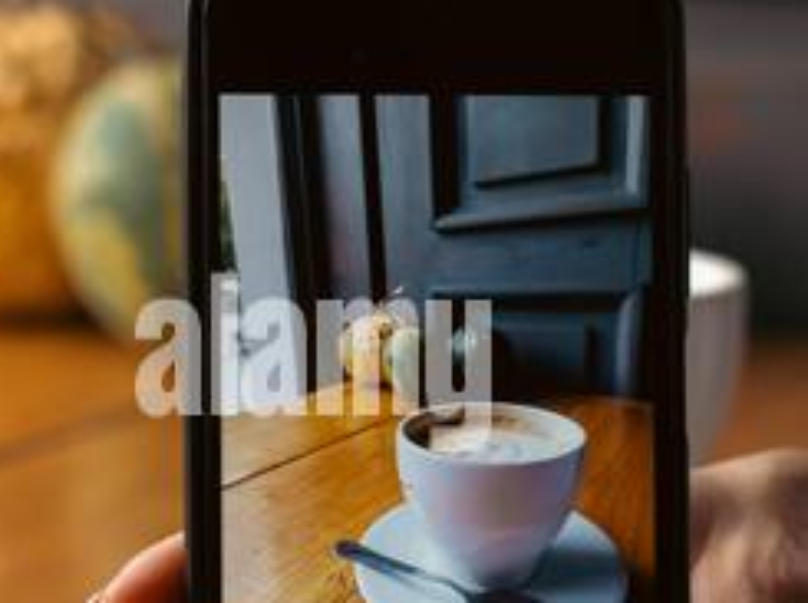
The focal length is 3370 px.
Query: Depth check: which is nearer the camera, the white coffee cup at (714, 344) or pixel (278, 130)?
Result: Pixel (278, 130)
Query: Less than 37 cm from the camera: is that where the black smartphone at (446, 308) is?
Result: No
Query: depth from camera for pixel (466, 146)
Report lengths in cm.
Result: Around 52.1 cm
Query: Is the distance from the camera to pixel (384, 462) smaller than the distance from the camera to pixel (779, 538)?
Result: Yes
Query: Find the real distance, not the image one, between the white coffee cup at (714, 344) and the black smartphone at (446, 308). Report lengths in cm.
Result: Around 27.6 cm
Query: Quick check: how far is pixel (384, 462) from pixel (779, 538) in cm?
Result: Around 11.1 cm
